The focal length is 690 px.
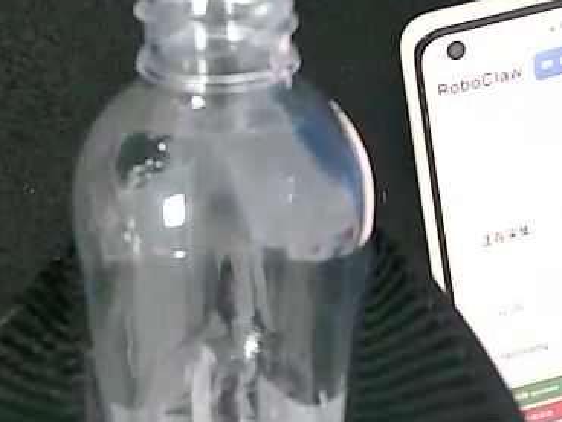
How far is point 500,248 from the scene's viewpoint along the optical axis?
209mm

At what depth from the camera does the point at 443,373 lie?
9.5 centimetres

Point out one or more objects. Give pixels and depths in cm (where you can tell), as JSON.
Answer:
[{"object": "phone", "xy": [550, 220], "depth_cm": 20.8}, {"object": "clear uncapped bottle", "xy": [223, 142]}]

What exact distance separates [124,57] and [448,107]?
0.292ft

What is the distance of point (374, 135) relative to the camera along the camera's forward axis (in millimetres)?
197

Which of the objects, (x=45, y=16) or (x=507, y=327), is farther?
(x=507, y=327)

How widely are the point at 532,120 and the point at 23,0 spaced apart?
0.140m

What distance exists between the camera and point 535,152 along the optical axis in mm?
199

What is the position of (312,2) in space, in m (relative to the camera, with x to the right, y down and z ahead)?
(0.008, -0.056, 0.181)

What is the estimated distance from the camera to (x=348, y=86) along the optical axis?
0.626ft

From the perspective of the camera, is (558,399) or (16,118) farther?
(558,399)

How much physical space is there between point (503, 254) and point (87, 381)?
0.147 meters

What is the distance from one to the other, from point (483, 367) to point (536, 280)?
130 mm

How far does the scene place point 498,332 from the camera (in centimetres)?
22.1

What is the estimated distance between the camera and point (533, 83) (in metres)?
0.191

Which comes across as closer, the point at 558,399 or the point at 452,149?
the point at 452,149

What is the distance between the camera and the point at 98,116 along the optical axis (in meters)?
0.185

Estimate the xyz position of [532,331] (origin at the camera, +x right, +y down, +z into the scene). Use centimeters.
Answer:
(7.8, 3.7, 22.3)
